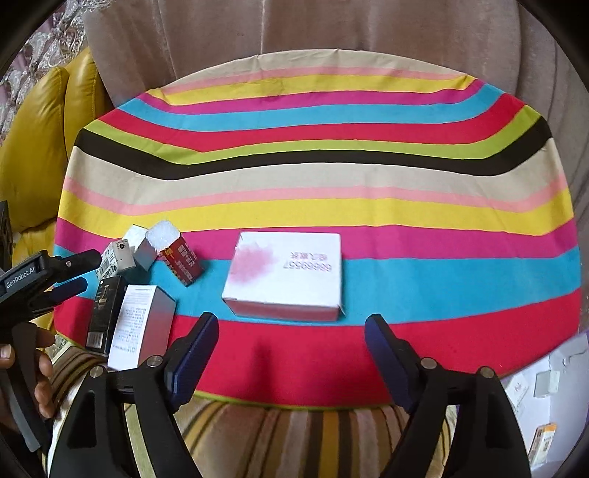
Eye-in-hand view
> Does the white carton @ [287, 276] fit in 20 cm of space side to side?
yes
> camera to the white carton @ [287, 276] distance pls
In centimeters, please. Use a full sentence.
From the viewpoint of this photo, the white carton @ [287, 276] is 16.3 cm away.
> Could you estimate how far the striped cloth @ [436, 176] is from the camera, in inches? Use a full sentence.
The camera sees the striped cloth @ [436, 176] at a depth of 10.7 in.
